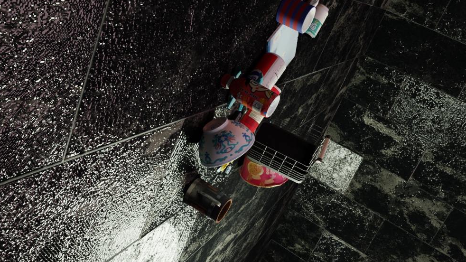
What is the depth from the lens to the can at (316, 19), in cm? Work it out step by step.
Opposite edges: (324, 5), (309, 36)
Actual size across the line of sight: about 10.6 cm
Apparent size = sqrt((324 - 309)^2 + (36 - 5)^2) = 34 px
Focal length: about 440 px
Distance = focal length * actual size / apparent size = 440 * 10.6 / 34 = 137.2 cm
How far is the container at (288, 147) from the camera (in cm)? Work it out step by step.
Opposite edges: (256, 128), (322, 160)
Actual size across the line of sight: about 23.9 cm
Apparent size = sqrt((322 - 256)^2 + (160 - 128)^2) = 73 px
Distance = focal length * actual size / apparent size = 440 * 23.9 / 73 = 144.1 cm
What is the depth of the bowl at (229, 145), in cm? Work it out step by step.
Opposite edges: (198, 142), (254, 142)
Actual size across the line of sight: about 13.2 cm
Apparent size = 254 - 198 = 56 px
Distance = focal length * actual size / apparent size = 440 * 13.2 / 56 = 103.7 cm
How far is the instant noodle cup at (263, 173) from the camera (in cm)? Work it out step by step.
Opposite edges: (244, 159), (286, 181)
Actual size across the line of sight: about 16.6 cm
Apparent size = sqrt((286 - 244)^2 + (181 - 159)^2) = 47 px
Distance = focal length * actual size / apparent size = 440 * 16.6 / 47 = 155.4 cm
